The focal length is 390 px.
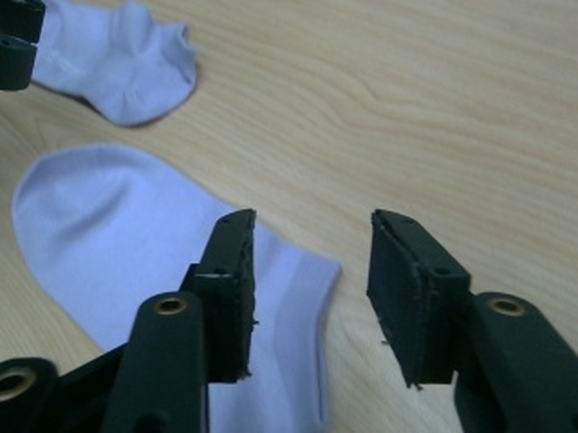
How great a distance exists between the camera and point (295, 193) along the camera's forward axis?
19.1 cm

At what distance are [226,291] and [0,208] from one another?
0.199 metres

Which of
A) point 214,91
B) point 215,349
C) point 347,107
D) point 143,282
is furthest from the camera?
point 214,91

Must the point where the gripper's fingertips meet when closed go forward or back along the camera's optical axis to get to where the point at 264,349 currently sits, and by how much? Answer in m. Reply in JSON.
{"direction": "forward", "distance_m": 0.038}

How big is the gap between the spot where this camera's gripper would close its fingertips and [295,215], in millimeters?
72

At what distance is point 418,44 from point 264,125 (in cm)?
11.0

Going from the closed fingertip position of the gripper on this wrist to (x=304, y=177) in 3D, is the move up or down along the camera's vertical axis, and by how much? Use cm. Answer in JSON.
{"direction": "up", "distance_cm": 2.6}

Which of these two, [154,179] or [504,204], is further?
[154,179]

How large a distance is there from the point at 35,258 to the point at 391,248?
17.7 cm

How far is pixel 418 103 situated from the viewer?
215 mm

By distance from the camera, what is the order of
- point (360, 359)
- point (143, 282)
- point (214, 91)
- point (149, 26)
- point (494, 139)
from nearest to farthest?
point (360, 359), point (143, 282), point (494, 139), point (214, 91), point (149, 26)

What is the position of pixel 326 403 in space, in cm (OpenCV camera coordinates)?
(1.3, 6.7, 14.0)

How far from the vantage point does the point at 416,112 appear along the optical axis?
8.32 inches

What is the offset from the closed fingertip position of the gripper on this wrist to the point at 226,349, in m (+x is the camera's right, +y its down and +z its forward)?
(-0.018, 0.019, -0.038)

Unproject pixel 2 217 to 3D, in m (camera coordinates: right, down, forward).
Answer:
(-0.152, 0.000, 0.204)

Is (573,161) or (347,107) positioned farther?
(347,107)

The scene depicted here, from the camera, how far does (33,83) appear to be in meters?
0.266

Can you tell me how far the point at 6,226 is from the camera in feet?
0.658

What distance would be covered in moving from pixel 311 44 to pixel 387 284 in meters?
0.208

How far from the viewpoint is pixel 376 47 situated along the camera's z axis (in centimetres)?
24.4

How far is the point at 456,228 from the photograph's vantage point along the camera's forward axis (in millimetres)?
172

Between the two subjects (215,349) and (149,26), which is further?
(149,26)

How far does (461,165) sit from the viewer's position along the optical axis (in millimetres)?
190

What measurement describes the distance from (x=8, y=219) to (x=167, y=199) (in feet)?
0.289

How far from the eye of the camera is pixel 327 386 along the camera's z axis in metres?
0.143

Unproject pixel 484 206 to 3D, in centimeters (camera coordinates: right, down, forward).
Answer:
(8.7, -0.4, 17.6)

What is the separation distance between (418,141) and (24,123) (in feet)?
0.781
